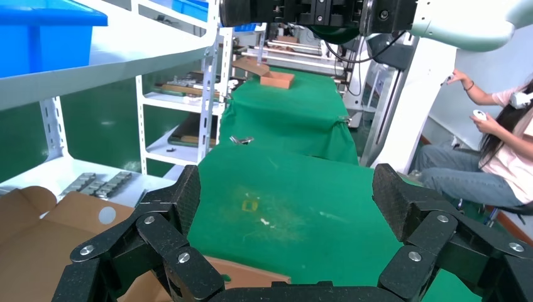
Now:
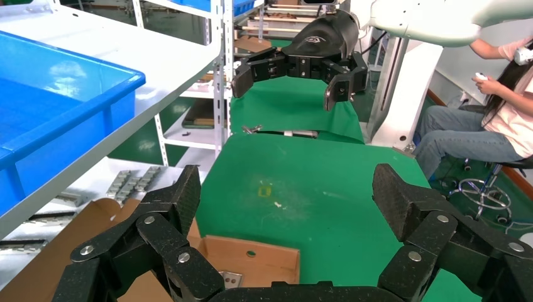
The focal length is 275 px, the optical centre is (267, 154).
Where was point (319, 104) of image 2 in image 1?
[316, 127]
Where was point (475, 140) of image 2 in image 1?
[473, 181]
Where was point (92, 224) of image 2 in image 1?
[10, 219]
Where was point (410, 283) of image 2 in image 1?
on the gripper
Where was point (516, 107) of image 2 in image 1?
[515, 150]
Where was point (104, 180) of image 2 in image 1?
[63, 180]
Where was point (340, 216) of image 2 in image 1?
[341, 241]
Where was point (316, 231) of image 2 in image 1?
[311, 257]
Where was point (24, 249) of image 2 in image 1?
out of view
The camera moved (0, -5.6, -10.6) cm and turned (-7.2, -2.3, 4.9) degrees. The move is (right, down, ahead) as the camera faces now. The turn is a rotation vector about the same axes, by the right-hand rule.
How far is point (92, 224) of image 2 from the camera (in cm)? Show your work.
In image 1: (10, 219)
Lens distortion: small
With the camera's turn undone = (10, 219) rotated by (7.2, 2.3, -4.9) degrees = (41, 202)
Parallax in x = 41 − 92 = -51 px
Pixels from centre = 41 − 267 = -226 px
Depth = (focal length × move right − pixels from centre × move ahead) / parallax = (275 × 0 − (-226) × (-10.6)) / (-51) = (0 − 2395.6) / (-51) = -2395.6 / (-51) = 47.0 cm
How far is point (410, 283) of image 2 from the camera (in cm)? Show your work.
In image 1: it moves with the camera, so can't triangulate
Depth by eye ≈ 7.4 cm
